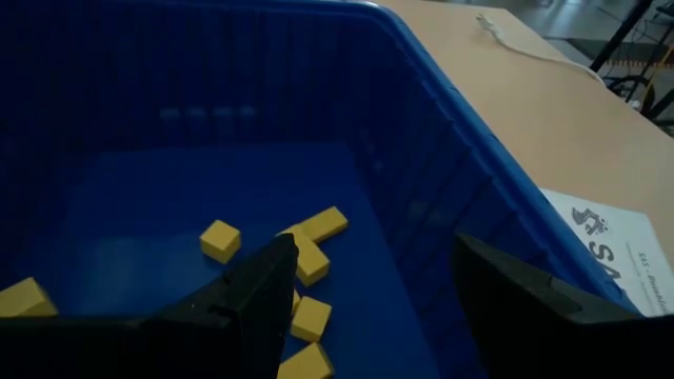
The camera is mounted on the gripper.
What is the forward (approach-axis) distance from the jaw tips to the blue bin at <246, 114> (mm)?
373 mm

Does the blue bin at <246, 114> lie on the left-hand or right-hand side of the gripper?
Left

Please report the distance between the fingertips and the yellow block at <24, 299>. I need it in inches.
13.3 in

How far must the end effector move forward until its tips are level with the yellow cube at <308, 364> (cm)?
13.5 cm

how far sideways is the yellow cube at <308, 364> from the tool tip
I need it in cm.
Left 4.0 cm

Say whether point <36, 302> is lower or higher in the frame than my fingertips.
Lower

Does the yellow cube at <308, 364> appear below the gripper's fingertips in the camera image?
Yes

